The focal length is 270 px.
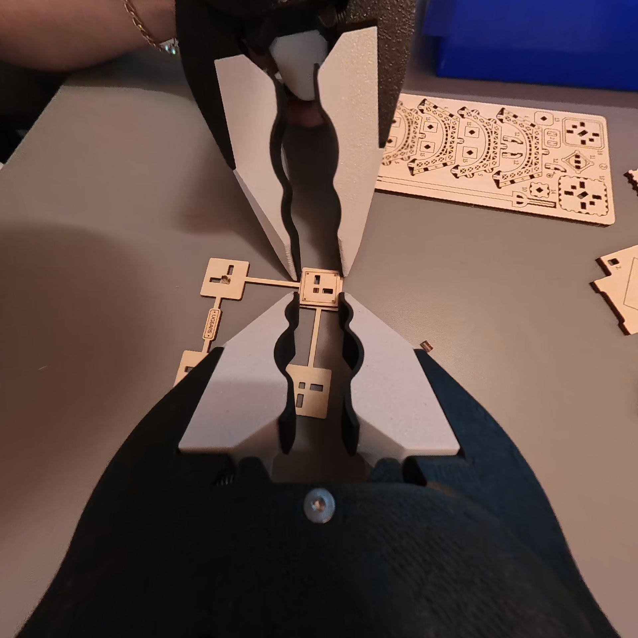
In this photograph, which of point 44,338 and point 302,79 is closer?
point 302,79

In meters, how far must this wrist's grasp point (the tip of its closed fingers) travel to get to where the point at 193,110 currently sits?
0.189

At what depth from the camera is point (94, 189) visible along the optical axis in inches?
7.54

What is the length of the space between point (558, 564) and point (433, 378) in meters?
0.043

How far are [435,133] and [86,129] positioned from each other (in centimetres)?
26.5

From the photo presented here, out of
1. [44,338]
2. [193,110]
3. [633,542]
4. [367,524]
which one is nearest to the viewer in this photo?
[367,524]

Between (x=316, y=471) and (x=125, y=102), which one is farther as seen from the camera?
(x=125, y=102)

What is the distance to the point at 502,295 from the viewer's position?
0.512 ft

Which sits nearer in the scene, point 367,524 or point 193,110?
point 367,524

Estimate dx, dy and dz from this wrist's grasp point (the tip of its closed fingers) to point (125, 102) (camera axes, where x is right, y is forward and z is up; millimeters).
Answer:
(-157, 64, 161)

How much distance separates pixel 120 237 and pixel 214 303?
0.282ft

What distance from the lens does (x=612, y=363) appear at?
5.60 inches

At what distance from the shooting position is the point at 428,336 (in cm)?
15.1

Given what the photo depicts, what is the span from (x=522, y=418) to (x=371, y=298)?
9.9 cm

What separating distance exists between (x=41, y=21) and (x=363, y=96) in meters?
0.266

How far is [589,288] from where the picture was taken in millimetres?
155

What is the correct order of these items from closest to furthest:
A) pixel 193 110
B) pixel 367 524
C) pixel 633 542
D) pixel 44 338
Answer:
pixel 367 524 < pixel 633 542 < pixel 44 338 < pixel 193 110

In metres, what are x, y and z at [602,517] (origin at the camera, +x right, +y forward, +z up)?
(0.130, 0.123, -0.091)

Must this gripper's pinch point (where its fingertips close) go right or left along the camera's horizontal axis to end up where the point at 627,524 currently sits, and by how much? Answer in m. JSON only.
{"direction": "right", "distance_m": 0.140}

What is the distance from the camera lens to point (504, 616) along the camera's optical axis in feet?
0.125

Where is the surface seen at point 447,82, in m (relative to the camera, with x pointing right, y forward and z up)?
(0.099, 0.208, 0.183)

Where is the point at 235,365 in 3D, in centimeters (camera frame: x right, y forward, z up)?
(-2.7, 8.6, -1.5)

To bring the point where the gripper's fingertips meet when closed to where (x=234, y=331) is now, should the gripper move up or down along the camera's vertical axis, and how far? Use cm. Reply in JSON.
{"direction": "down", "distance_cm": 2.2}

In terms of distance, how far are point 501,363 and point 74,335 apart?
0.245m

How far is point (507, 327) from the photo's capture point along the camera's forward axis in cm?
15.0

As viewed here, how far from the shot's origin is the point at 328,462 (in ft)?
0.441

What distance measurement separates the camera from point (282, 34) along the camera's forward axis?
0.118 m
